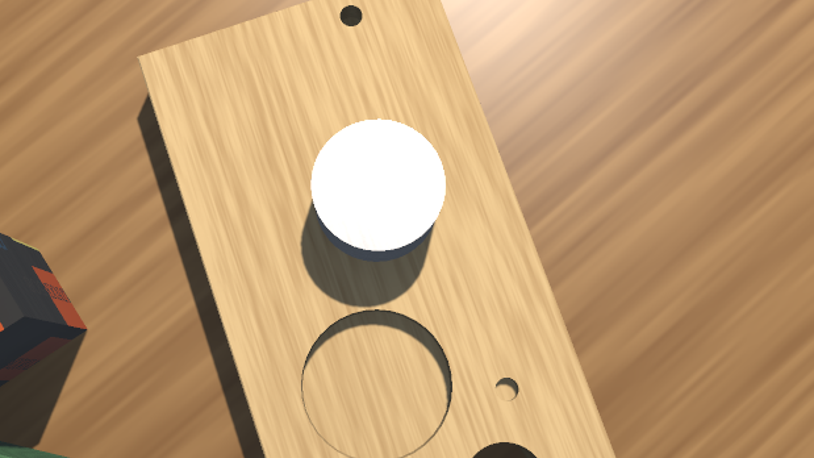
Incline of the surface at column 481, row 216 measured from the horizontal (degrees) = 0
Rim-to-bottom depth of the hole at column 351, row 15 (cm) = 1
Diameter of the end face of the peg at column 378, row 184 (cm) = 4
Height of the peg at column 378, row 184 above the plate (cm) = 2
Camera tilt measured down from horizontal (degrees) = 79
